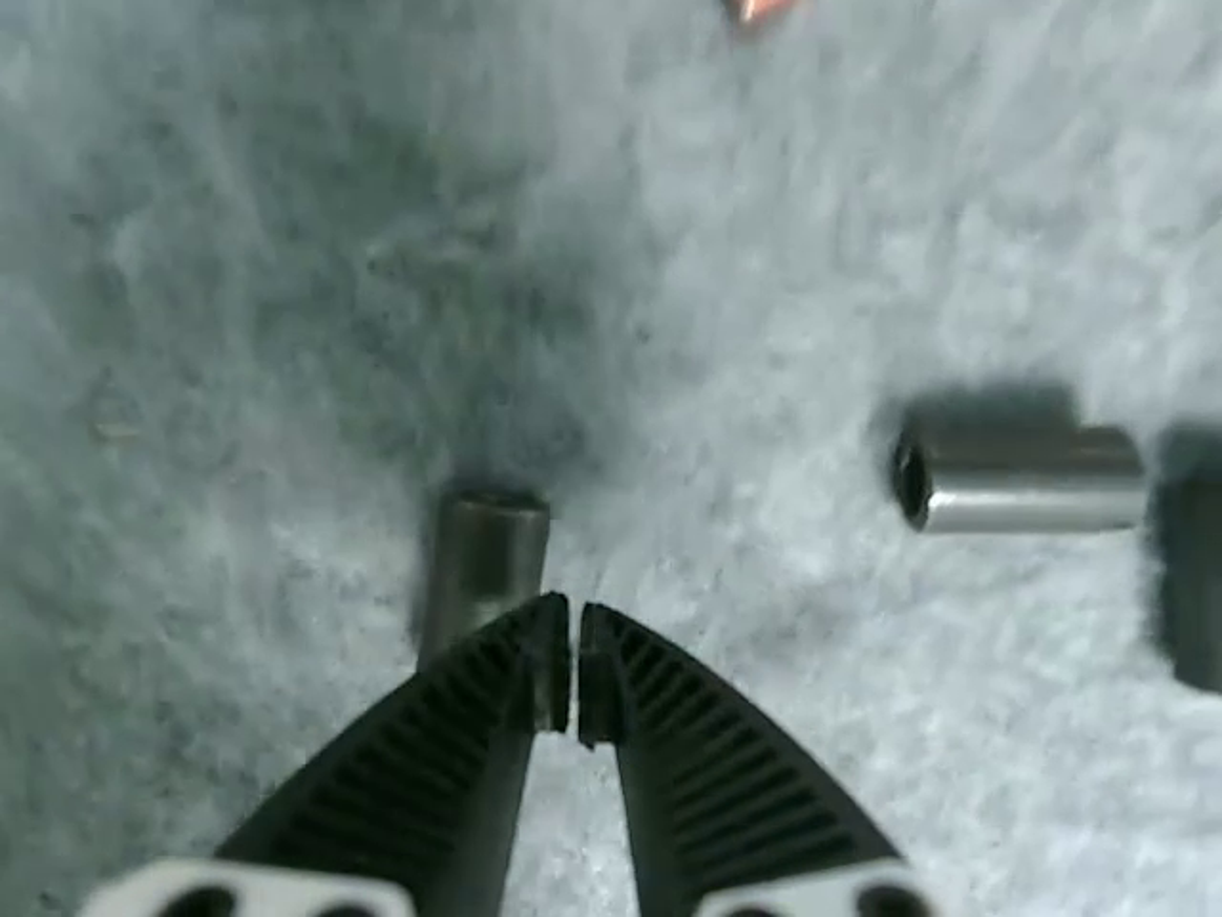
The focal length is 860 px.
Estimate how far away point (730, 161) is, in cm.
14.0
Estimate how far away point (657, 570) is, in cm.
14.5
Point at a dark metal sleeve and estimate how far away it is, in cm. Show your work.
Pixel: (965, 478)
Endpoints: (1018, 428), (1018, 532)
Span in pixels = 532 - 428 = 104 px
Actual span ≈ 1.7 cm
Distance = focal length * actual span / span in pixels = 860 * 1.7 / 104 = 14.1 cm
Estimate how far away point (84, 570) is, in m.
0.140
